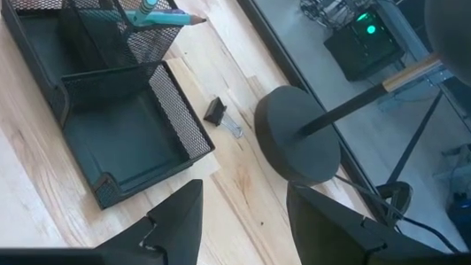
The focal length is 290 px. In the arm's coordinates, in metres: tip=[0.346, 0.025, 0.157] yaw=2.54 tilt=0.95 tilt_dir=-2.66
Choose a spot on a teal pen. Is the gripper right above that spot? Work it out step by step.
Teal pen: pixel (166, 19)
Spot straight below the gripper: (117, 237)
Gap right in the picture ≈ -0.011 m (measured parallel to the ground, though from here the point appears right of the landing spot)
Gap up in the picture ≈ 0.156 m
Picture right, in the arm's axes = (cos(yaw), sin(yaw)) = (cos(2.54), sin(2.54)) = (-0.824, 0.566)
Picture up, in the arm's axes = (-sin(yaw), cos(yaw)) = (-0.566, -0.824)
Move = gap right · picture right + gap up · picture up = -0.011 · (-0.824, 0.566) + 0.156 · (-0.566, -0.824) = (-0.079, -0.135) m
Goal = tip + move = (0.346, 0.025) + (-0.079, -0.135) = (0.267, -0.110) m
Length of the move = √((-0.079)² + (-0.135)²) = 0.156 m
Lined up (within 0.02 m)? 0.156 ≥ 0.02, so no
